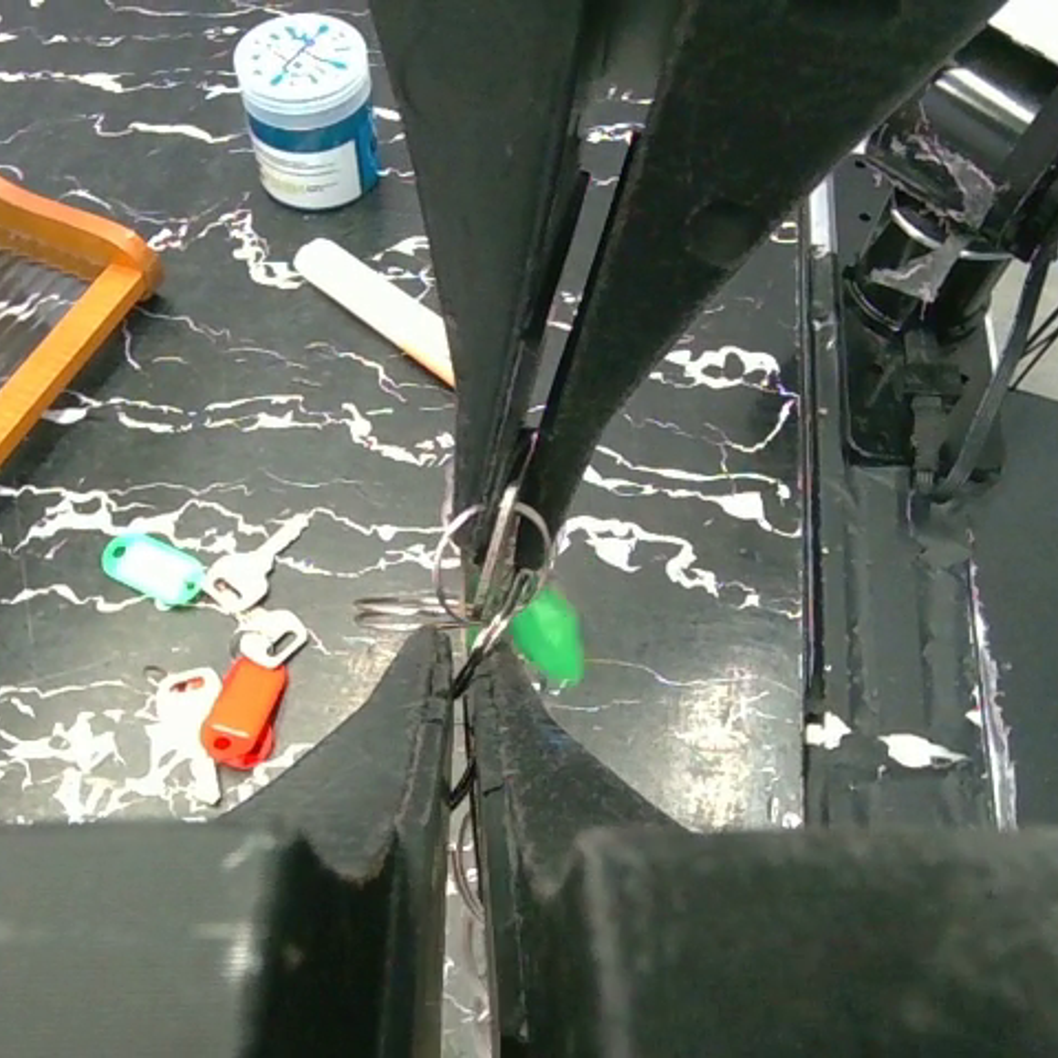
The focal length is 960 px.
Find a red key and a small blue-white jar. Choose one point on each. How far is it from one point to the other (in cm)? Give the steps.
Red key: at (239, 726), depth ≈ 35.8 cm
Small blue-white jar: at (305, 78), depth ≈ 45.1 cm
Offset in the image plane ≈ 28.9 cm
Depth offset = 45.1 − 35.8 = 9.3 cm
Total distance = √(offset in the image plane² + depth offset²) = √(28.9² + 9.3²) = 30.4 cm
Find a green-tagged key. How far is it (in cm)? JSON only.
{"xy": [142, 560], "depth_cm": 39.8}
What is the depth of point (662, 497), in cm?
42.0
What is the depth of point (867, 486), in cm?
42.3
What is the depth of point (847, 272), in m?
0.466
